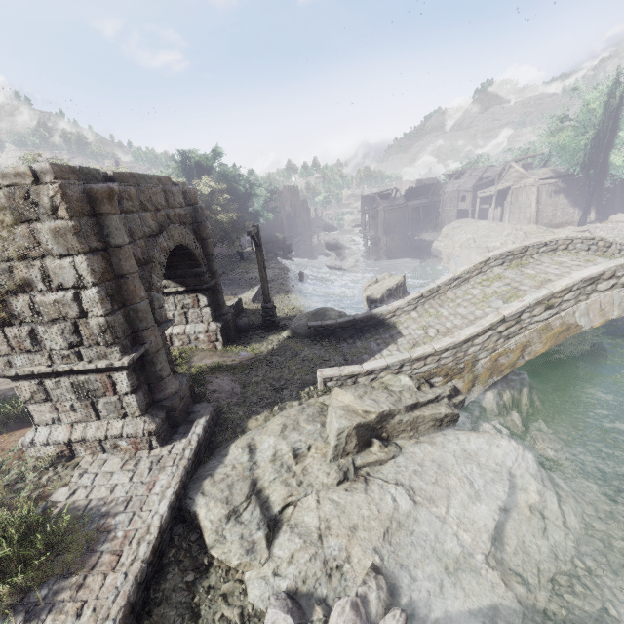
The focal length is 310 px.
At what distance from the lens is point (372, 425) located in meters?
7.64

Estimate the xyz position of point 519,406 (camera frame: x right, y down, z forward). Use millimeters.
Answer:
(6942, 3152, 10453)

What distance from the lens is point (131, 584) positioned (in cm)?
455

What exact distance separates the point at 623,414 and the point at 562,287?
516 centimetres

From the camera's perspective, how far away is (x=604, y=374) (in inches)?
471

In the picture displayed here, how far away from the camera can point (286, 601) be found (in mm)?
4820

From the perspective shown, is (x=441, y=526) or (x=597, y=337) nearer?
(x=441, y=526)

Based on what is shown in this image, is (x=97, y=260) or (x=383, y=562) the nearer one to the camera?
(x=383, y=562)

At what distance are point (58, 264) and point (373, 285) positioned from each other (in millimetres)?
17862

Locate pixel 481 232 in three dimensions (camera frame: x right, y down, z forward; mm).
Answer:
(19417, -9121, 35812)

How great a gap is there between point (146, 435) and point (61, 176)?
5.41 meters

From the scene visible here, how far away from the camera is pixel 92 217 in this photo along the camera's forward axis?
19.9 ft

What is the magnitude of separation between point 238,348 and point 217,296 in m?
2.27

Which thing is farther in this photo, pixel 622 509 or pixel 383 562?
pixel 622 509

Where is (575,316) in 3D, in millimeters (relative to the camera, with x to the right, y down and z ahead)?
(7674, 128, 9078)

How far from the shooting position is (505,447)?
7.70 metres

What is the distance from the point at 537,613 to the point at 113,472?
27.8ft

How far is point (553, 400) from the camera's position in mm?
11000

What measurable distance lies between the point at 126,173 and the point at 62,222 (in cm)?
258

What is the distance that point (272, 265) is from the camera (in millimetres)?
36188

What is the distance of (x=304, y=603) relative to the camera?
505 cm

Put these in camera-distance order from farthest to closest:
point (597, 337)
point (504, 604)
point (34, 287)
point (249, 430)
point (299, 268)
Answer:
point (299, 268)
point (597, 337)
point (249, 430)
point (34, 287)
point (504, 604)

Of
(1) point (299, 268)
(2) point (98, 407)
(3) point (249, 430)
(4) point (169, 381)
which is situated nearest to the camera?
(2) point (98, 407)
